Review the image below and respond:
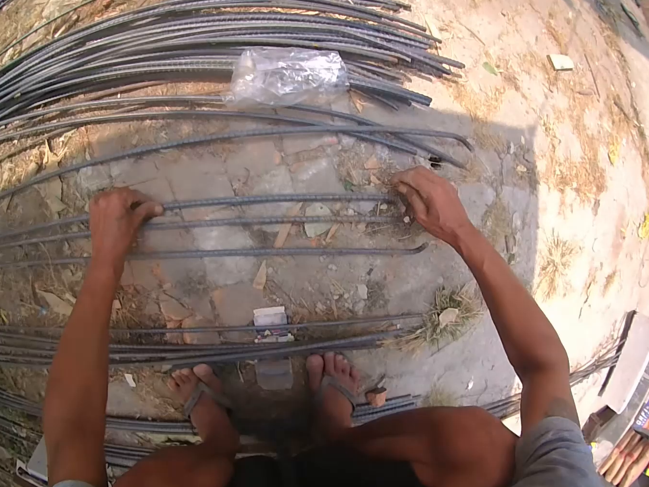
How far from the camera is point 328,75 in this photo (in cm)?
40.9

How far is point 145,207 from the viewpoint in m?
0.41

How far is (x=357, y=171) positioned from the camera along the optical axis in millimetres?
512

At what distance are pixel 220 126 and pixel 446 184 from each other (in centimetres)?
38.6

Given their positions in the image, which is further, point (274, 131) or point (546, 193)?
point (546, 193)

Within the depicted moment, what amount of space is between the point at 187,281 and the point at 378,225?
0.36 metres

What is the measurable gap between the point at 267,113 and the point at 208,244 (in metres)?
0.24

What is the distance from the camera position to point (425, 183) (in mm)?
439

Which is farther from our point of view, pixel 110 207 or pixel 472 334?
pixel 472 334

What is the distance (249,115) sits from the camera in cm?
45.5

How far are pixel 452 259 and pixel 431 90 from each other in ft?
1.18

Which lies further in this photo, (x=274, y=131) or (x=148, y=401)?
(x=148, y=401)

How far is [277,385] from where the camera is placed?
1.771 ft

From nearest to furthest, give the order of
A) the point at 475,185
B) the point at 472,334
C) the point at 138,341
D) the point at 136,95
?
the point at 136,95
the point at 138,341
the point at 475,185
the point at 472,334

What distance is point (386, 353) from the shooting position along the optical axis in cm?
60.3

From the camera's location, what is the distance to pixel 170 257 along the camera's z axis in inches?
18.59

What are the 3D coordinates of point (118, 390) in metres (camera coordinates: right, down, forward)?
(-0.451, 0.309, 0.469)

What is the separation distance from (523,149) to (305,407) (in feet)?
2.58

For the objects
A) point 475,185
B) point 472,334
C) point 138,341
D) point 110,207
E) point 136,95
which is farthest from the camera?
point 472,334

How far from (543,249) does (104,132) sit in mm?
1038

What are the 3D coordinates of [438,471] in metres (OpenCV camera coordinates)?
(0.108, 0.206, 0.198)

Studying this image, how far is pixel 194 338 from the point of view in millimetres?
490

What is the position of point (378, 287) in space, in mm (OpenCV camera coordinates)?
(106, 85, 565)
